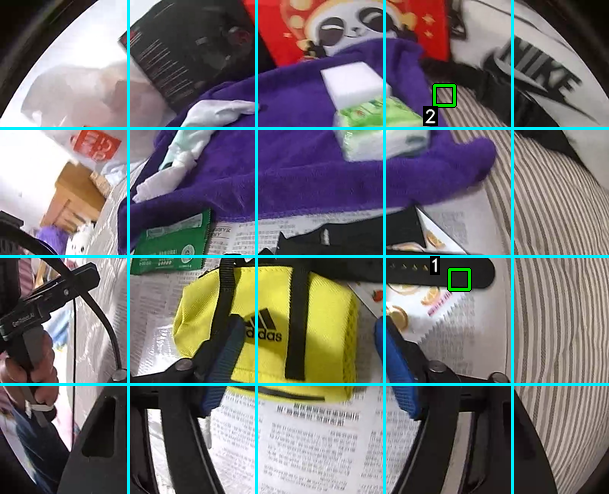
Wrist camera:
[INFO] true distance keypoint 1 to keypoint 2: 213 mm
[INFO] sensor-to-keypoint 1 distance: 109 mm
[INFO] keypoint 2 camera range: 178 mm
